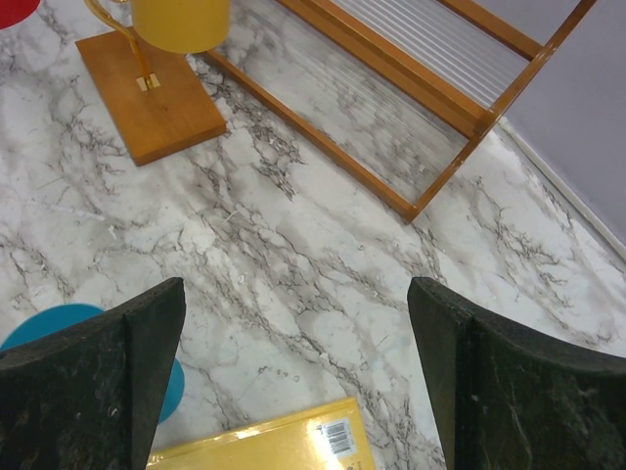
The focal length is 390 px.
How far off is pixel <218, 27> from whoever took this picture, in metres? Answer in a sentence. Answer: In this image, the depth of pixel <218, 27> is roughly 0.330 m.
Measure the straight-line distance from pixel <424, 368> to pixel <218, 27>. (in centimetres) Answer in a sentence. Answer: The distance of pixel <424, 368> from pixel <218, 27> is about 32.4 cm.
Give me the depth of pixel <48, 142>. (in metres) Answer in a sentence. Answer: From where the picture was taken, pixel <48, 142> is about 0.468 m away.
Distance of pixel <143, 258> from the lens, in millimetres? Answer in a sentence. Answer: The distance from the camera to pixel <143, 258> is 425 mm.
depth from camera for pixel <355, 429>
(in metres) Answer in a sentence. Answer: From the lens, pixel <355, 429> is about 0.369 m away.
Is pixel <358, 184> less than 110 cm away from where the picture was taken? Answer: yes
